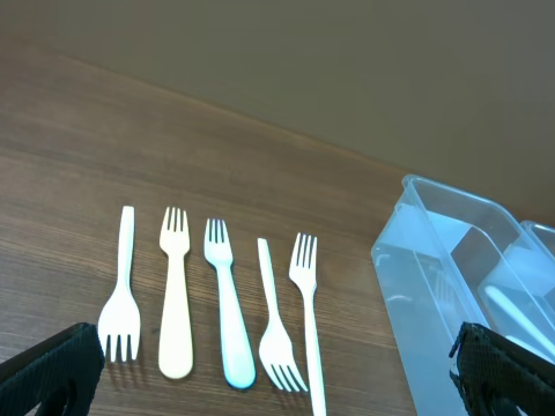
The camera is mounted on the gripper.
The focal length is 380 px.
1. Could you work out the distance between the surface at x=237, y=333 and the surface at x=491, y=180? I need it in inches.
Roughly 22.9 in.
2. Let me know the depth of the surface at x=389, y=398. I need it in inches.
Roughly 11.2 in.
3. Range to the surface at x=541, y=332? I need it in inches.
Roughly 13.2 in.
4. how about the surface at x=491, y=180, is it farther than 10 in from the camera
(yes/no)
Yes.
